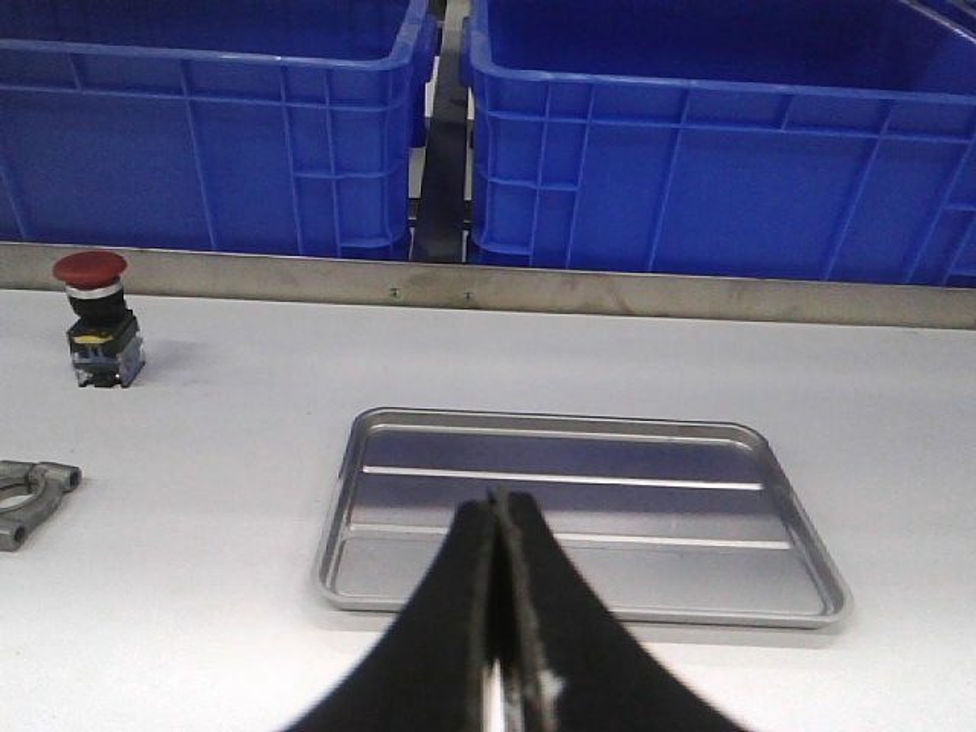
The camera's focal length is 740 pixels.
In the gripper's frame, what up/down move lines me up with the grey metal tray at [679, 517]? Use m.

It's 0.138 metres down.

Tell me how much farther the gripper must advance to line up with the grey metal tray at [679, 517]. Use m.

Around 0.220 metres forward.

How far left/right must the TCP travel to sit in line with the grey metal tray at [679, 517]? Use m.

Roughly 0.095 metres to the right.

